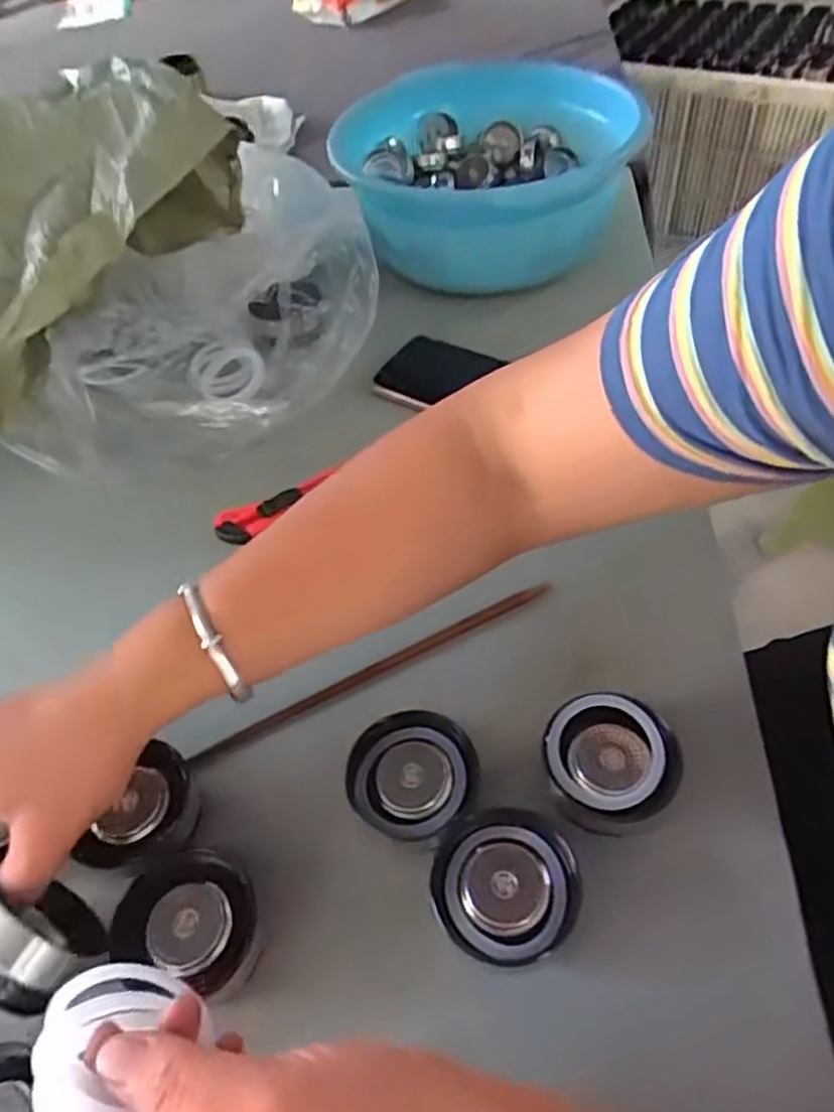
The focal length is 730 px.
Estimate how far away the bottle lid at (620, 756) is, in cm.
38.2
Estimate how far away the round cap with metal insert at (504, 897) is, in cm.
35.4
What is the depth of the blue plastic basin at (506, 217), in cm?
70.4
